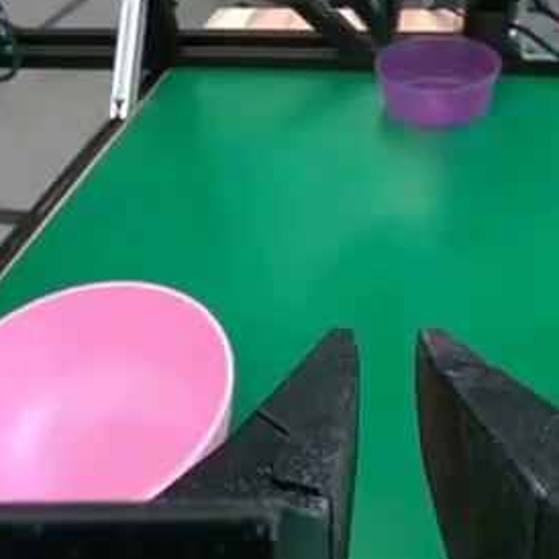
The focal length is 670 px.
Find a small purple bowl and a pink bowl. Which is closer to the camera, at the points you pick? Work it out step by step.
Small purple bowl: pixel (435, 70), depth: about 68.9 cm
Pink bowl: pixel (78, 404), depth: about 38.0 cm
Compare the depths: 38.0 < 68.9
Answer: pink bowl
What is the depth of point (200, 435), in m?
0.35
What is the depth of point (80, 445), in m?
0.37
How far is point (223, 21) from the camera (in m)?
0.88
